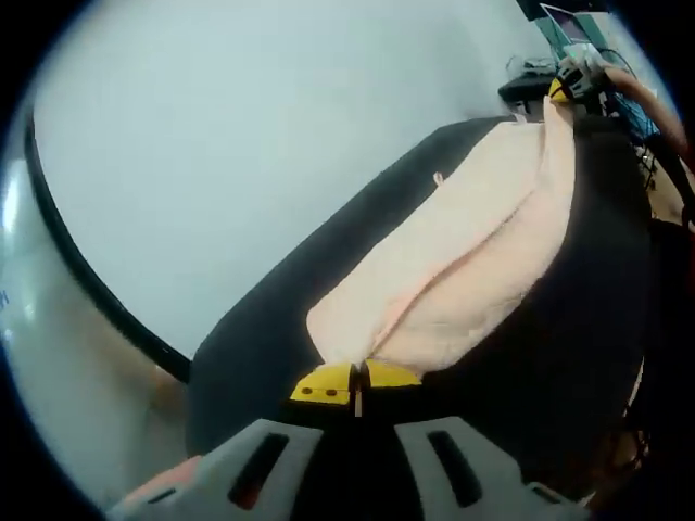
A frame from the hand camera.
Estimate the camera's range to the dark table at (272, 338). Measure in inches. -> About 14.8 inches
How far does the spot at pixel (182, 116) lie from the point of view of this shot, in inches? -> About 15.0 inches
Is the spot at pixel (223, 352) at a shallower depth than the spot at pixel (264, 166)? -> Yes
